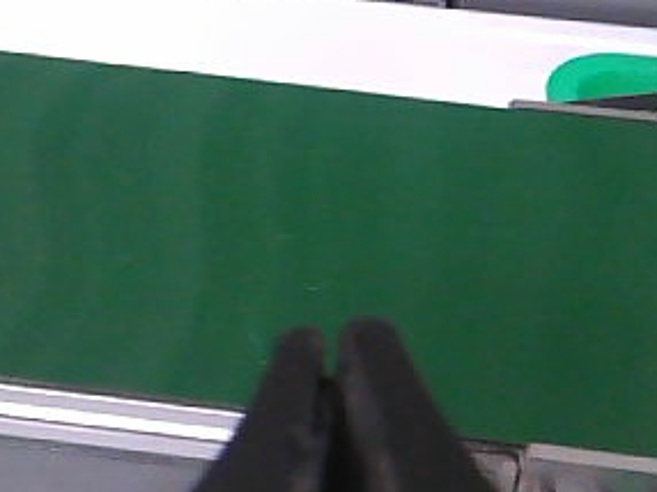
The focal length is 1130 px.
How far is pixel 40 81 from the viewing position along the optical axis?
402mm

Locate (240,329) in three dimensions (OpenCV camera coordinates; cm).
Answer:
(-2.5, 2.3, 32.3)

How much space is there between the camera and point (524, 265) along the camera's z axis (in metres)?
0.347

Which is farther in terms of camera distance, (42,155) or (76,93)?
(76,93)

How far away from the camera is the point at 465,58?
21.81 inches

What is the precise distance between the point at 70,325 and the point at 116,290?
1.7 centimetres

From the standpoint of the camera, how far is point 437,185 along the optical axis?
373 mm

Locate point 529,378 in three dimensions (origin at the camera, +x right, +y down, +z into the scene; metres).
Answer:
(0.055, 0.035, 0.315)

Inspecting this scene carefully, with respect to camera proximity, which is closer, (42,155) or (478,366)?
(478,366)

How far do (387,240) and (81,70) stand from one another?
137 millimetres

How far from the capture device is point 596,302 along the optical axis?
1.107ft

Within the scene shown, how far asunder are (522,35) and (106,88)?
253mm

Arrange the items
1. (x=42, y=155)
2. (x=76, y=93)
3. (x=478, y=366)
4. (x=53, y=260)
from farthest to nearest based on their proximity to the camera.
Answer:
1. (x=76, y=93)
2. (x=42, y=155)
3. (x=53, y=260)
4. (x=478, y=366)

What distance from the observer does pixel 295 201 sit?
0.364m

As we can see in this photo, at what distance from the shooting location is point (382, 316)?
12.95 inches

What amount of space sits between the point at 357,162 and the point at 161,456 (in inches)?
4.72

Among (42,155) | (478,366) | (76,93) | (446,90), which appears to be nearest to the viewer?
(478,366)

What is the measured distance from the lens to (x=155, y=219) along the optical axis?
13.93 inches

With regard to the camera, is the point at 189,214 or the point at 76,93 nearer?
the point at 189,214

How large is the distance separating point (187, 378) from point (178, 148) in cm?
9.9

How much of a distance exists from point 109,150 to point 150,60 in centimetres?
17.2

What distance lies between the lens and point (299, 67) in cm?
54.0

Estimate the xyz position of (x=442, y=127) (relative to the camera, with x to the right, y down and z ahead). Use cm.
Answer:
(4.0, -4.2, 39.6)
